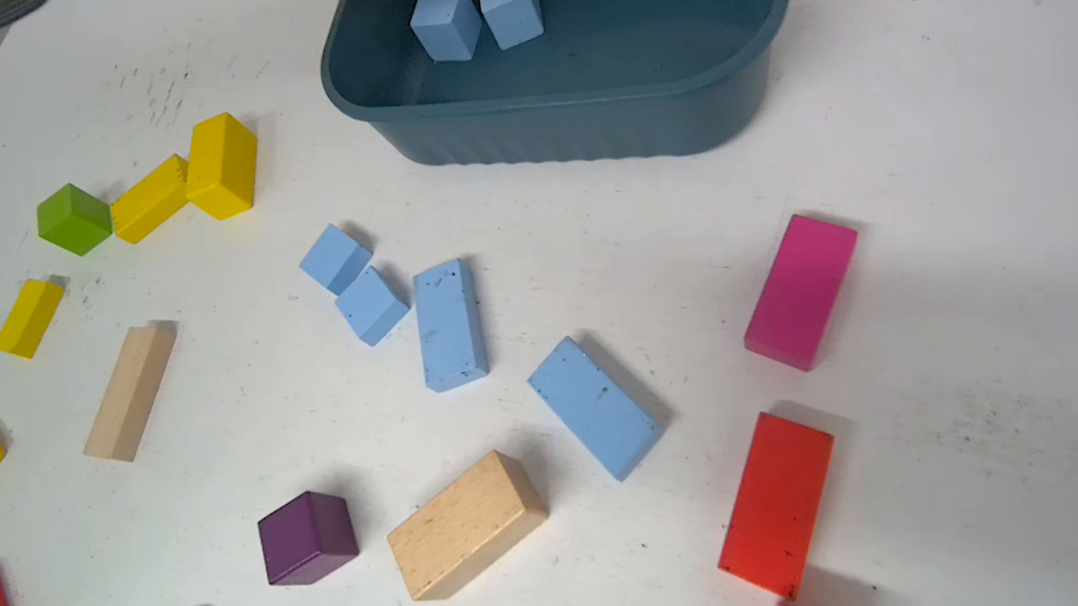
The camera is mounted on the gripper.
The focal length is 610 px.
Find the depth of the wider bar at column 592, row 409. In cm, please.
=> 27.5 centimetres
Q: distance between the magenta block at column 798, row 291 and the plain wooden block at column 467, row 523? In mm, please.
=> 169 millimetres
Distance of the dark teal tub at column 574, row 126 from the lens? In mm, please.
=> 301 millimetres
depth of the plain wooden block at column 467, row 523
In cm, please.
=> 25.7 centimetres
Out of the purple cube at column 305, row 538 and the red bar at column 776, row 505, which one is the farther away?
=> the purple cube
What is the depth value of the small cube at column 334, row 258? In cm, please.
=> 35.4 centimetres
